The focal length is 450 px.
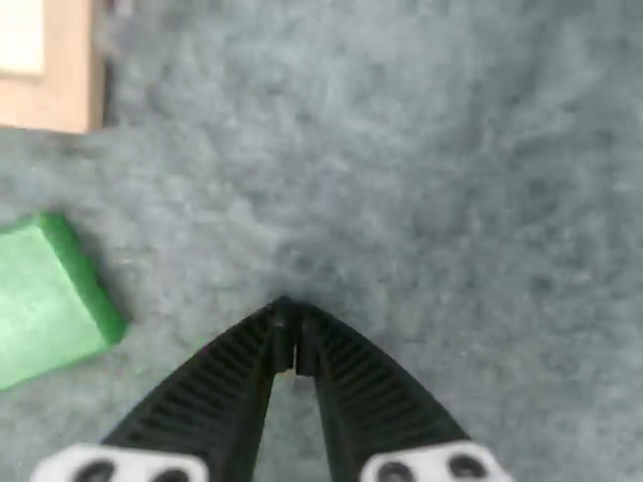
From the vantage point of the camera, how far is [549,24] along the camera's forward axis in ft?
0.354

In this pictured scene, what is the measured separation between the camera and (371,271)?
0.386 ft

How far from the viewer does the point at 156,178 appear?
10.9cm

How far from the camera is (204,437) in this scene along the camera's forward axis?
3.14 inches

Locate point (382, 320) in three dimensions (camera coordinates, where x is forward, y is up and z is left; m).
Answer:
(0.121, -0.021, -0.014)

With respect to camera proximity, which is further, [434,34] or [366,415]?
[434,34]

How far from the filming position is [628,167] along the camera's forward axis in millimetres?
117

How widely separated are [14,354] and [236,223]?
0.059 metres

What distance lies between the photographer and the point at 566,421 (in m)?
0.133

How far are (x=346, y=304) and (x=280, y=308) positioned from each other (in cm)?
1.7

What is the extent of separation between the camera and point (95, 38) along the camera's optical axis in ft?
0.311

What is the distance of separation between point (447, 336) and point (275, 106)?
75 mm

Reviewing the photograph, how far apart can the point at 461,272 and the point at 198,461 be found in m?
0.077

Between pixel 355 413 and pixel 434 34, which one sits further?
pixel 434 34

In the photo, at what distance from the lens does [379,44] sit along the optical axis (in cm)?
10.7

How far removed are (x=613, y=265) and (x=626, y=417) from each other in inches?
1.89

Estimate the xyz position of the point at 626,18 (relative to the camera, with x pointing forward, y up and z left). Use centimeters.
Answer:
(10.8, 5.4, -7.1)

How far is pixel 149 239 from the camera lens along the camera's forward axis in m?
0.112

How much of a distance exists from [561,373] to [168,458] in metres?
0.107

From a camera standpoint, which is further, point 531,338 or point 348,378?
point 531,338

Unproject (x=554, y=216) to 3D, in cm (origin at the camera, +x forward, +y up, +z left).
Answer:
(11.8, 0.7, -5.8)
